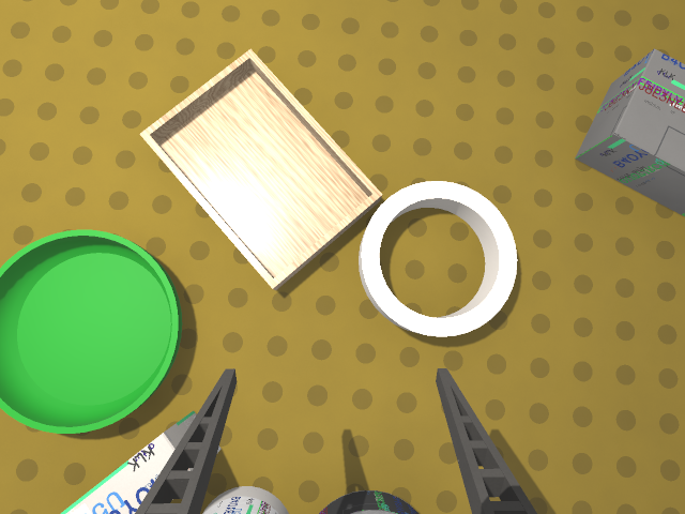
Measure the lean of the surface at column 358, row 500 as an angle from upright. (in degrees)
0
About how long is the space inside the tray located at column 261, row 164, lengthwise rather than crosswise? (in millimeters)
125
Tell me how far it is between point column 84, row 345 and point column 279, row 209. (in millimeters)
153
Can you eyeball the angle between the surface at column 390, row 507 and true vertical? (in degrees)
0
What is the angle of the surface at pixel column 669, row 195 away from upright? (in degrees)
0
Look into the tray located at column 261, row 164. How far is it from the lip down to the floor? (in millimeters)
14
